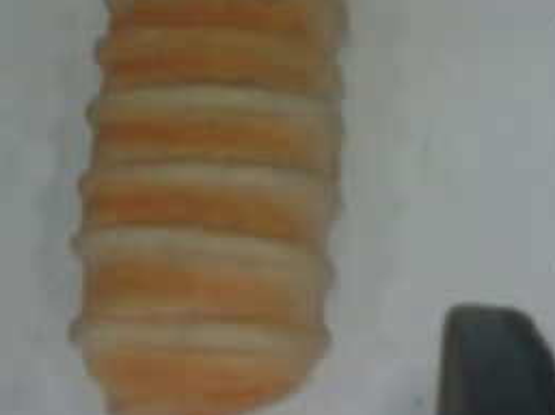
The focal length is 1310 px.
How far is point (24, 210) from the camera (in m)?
0.349
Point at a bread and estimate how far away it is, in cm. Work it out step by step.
Pixel: (217, 135)
Opposite edges: (92, 128), (339, 151)
Apparent size = sqrt((339 - 92)^2 + (151 - 128)^2) = 248 px
Actual size: about 6.1 cm
Distance from the camera = focal length * actual size / apparent size = 1310 * 6.1 / 248 = 32.2 cm
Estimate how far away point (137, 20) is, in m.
0.325
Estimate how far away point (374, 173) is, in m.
0.345
